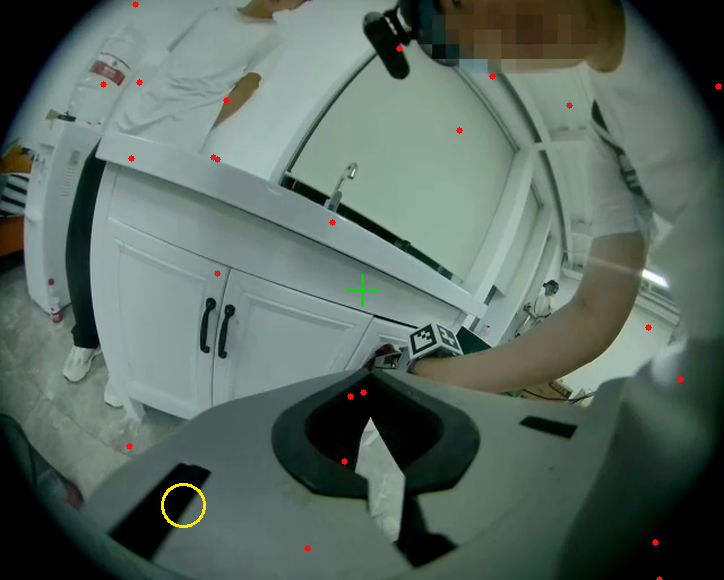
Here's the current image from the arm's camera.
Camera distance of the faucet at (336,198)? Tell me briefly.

The camera is 54.7 cm from the faucet at (336,198).

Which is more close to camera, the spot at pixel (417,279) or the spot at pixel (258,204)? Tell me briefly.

That would be the spot at pixel (258,204).

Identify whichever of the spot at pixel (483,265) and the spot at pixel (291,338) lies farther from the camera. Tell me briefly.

The spot at pixel (483,265) is the farther one.

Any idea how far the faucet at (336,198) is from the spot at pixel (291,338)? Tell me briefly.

About 47.2 cm apart.

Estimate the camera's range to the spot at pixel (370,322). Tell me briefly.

36.9 cm, roughly.

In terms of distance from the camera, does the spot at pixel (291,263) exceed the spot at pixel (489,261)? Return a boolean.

false

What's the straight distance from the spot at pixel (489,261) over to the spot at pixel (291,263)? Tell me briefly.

I'd say 157.0 cm.

